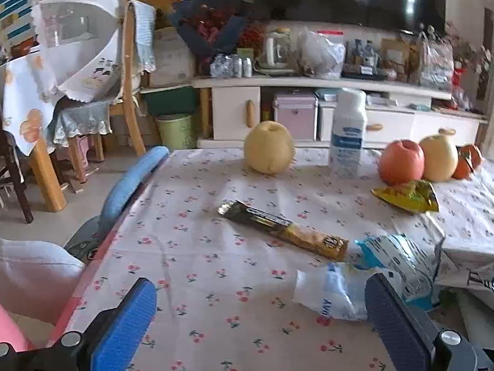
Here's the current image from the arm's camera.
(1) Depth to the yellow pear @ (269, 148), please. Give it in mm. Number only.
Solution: 416
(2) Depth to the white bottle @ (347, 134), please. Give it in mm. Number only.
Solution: 396
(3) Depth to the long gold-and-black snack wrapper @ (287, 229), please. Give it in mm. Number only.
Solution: 313
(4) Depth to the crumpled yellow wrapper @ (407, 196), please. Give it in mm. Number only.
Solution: 334
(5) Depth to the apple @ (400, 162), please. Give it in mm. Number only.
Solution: 382
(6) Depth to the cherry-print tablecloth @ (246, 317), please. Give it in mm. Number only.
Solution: 230
